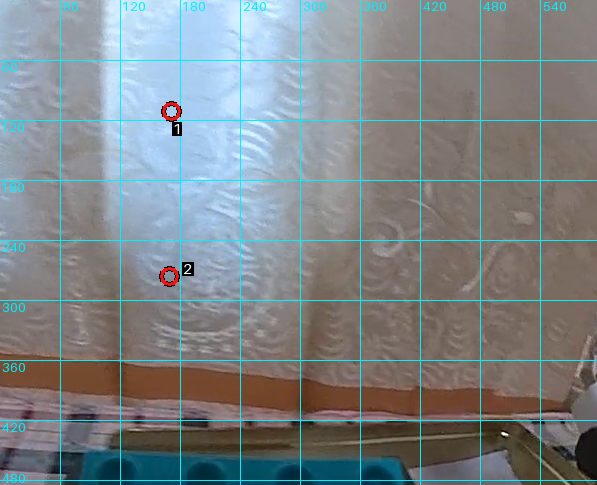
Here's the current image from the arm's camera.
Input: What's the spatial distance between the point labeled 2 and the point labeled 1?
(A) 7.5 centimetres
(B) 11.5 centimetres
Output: B
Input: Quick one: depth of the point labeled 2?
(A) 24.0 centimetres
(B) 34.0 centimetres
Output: B
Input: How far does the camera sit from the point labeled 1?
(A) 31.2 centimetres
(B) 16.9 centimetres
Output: A
